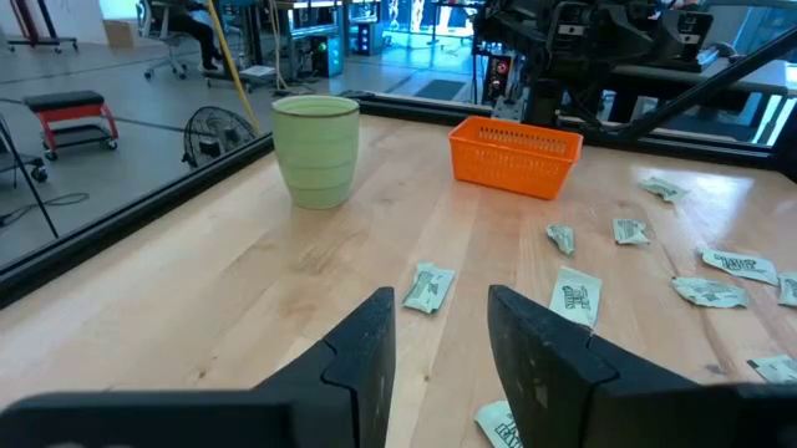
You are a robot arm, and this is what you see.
Query: Left or right of the gripper: the green cup at <316, 120>?
Result: With respect to the fingers, the green cup at <316, 120> is located on the left.
Query: What's the lateral misalignment of the orange bin at <516, 157> relative to the jaws?
Result: Seen from the wrist camera, the orange bin at <516, 157> is offset from the fingertips by 5 inches right.
Query: tcp to the orange bin at <516, 157> along the approach axis, how far
Result: The approach depth from the fingertips to the orange bin at <516, 157> is about 14 inches.
